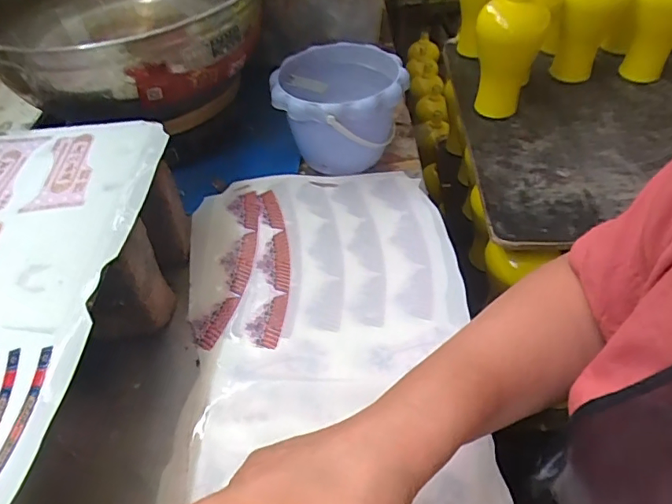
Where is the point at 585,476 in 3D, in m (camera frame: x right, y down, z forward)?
(0.128, 0.115, 0.258)

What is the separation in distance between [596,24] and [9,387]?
103.2 centimetres

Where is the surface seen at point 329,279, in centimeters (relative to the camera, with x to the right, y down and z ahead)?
(-0.7, 2.9, 51.6)

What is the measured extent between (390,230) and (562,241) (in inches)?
9.45

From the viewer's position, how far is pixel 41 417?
0.292m

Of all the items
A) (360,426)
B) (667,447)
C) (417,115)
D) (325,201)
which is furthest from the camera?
(417,115)

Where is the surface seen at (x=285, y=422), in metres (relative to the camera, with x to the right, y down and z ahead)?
(-0.041, 0.138, 0.407)

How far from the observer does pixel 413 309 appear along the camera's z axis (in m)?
0.478

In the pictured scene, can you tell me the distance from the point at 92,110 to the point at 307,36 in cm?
37.6

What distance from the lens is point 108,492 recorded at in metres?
0.372

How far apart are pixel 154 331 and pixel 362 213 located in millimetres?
258

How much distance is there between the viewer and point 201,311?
49.3 centimetres

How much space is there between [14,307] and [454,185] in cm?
91.0

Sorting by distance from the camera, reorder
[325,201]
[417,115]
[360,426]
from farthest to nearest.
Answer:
[417,115], [325,201], [360,426]

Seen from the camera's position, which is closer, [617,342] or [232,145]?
[617,342]

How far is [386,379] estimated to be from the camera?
0.429 metres

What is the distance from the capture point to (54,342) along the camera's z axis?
0.323 m

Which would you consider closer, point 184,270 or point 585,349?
point 585,349

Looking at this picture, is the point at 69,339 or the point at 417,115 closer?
the point at 69,339

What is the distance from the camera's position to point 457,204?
1116 mm

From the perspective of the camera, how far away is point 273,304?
498 millimetres

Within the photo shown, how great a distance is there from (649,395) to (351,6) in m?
0.685

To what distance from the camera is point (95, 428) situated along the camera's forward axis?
1.344 ft
